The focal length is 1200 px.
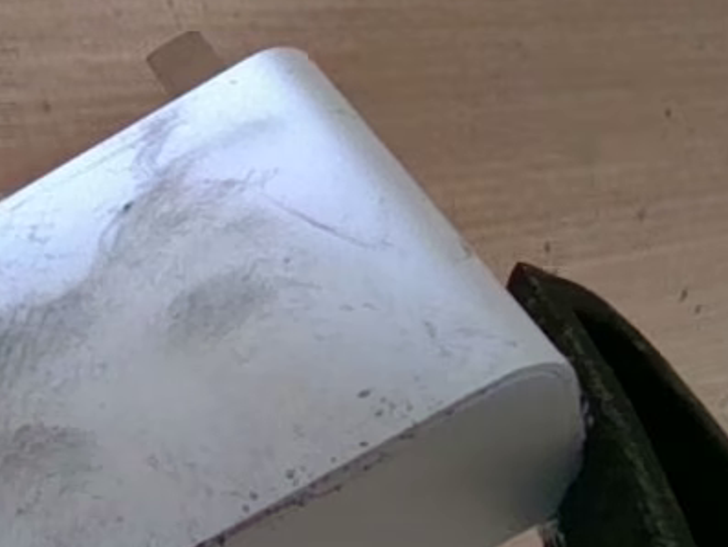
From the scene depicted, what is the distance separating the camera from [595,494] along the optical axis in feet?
0.33

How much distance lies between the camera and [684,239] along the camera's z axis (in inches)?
9.86

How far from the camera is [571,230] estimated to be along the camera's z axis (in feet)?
0.75

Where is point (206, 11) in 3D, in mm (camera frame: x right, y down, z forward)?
(-23, -37, 172)

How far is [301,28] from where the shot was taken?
0.18 m

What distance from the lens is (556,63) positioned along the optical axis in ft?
0.72

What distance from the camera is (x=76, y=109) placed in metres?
0.16

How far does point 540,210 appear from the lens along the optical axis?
0.22 meters

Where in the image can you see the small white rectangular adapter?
[186,415]

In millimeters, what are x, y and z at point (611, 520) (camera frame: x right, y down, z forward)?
(18, 19, 97)

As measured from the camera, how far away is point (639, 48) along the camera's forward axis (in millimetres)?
232
